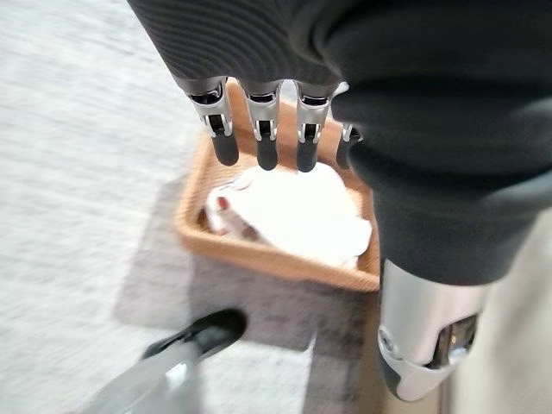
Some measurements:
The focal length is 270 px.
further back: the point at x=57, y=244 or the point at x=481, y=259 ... point at x=57, y=244
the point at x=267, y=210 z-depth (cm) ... 48.8
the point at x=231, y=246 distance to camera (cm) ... 37.9
